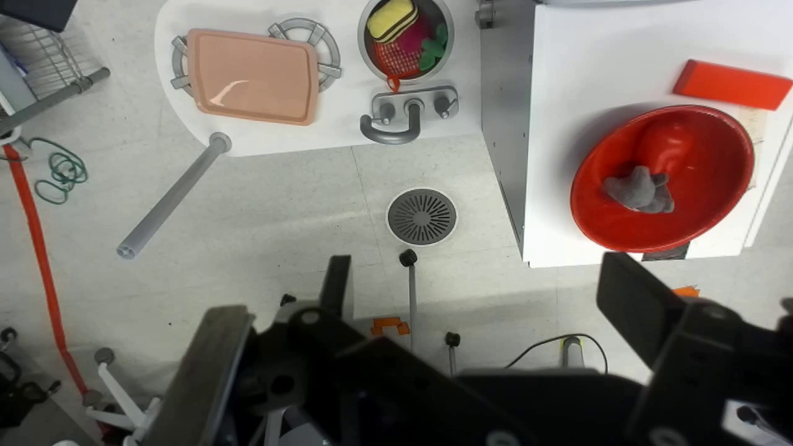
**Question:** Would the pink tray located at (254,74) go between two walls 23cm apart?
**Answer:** yes

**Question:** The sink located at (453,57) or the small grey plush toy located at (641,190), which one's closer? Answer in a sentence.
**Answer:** The small grey plush toy is the nearer one.

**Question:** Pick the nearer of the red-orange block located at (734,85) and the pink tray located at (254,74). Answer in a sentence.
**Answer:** Pretty sure it's the red-orange block.

